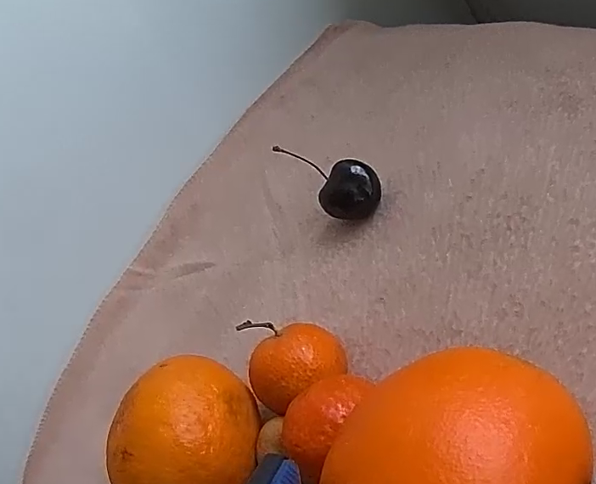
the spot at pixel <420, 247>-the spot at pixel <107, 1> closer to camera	The spot at pixel <420, 247>
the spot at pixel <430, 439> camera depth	0.096 m
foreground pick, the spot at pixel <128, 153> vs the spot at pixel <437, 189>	The spot at pixel <437, 189>
